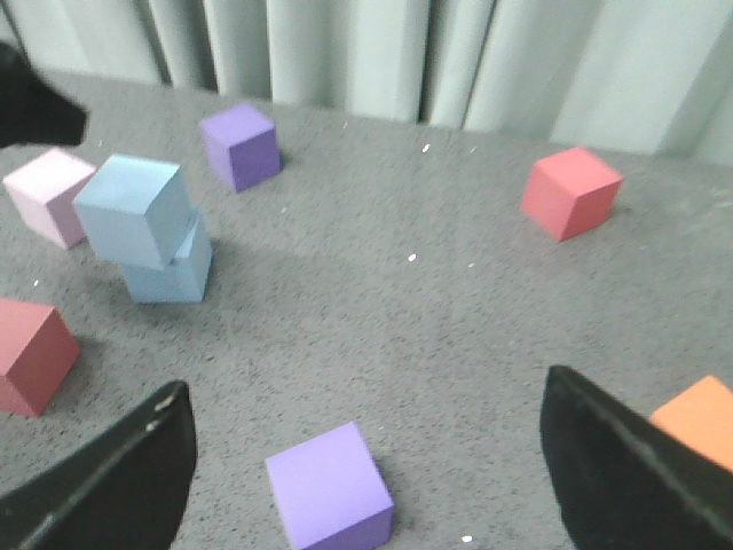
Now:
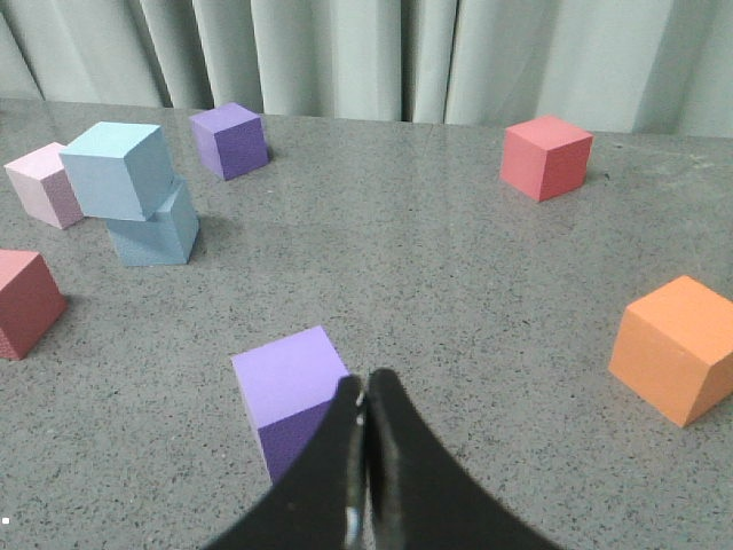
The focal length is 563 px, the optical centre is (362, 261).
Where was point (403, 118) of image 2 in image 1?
[421, 114]
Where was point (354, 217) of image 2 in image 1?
[372, 249]
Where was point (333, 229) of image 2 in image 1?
[351, 264]
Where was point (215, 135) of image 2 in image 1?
[229, 150]
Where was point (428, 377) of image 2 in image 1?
[451, 457]
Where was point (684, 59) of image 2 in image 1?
[720, 85]
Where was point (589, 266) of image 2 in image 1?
[608, 327]
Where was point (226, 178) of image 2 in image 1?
[237, 190]
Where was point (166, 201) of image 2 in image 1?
[184, 243]
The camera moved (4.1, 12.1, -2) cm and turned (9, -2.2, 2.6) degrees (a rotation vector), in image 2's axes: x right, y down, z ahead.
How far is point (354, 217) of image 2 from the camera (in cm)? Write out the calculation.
In image 1: (372, 249)
Lens distortion: small
Without the rotation = (372, 249) rotated by (-9, 2.2, -2.6) degrees = (395, 337)
Shift in y = 337 − 217 = 120 px
Pixels from centre = 337 − 261 = 76 px
Depth = (focal length × move down − pixels from centre × move ahead) / shift = (563 × 12.1 − 76 × (-2)) / 120 = (6812.3 − (-152)) / 120 = 6964.3 / 120 = 58.0 cm
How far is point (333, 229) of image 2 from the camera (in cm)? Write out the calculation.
In image 1: (351, 264)
Lens distortion: small
Without the rotation = (351, 264) rotated by (-9, 2.2, -2.6) degrees = (375, 353)
Shift in y = 353 − 229 = 124 px
Pixels from centre = 353 − 261 = 92 px
Depth = (focal length × move down − pixels from centre × move ahead) / shift = (563 × 12.1 − 92 × (-2)) / 124 = (6812.3 − (-184)) / 124 = 6996.3 / 124 = 56.4 cm
